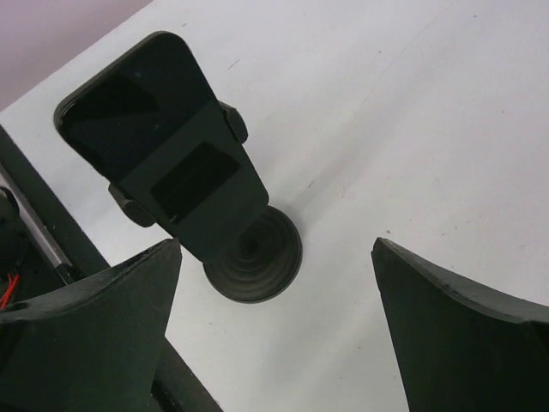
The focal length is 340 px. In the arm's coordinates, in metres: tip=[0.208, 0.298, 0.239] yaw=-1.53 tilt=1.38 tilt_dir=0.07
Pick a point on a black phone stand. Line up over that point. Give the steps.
Black phone stand: at (259, 268)
Spot straight below the gripper: (311, 324)
Offset right in the image ≈ -0.052 m
Offset up in the image ≈ 0.059 m
Image right, in the arm's axes = (cos(yaw), sin(yaw)) = (cos(-1.53), sin(-1.53)) = (0.041, -0.999)
Image up, in the arm's axes = (-sin(yaw), cos(yaw)) = (0.999, 0.041)
Move = offset right * image right + offset up * image up = -0.052 * (0.041, -0.999) + 0.059 * (0.999, 0.041) = (0.057, 0.054) m
Goal = tip + move = (0.208, 0.298) + (0.057, 0.054) = (0.265, 0.352) m
Length of the move = sqrt(0.057^2 + 0.054^2) = 0.079 m
Lined up to begin with (within 0.02 m)? 0.079 >= 0.02, so no
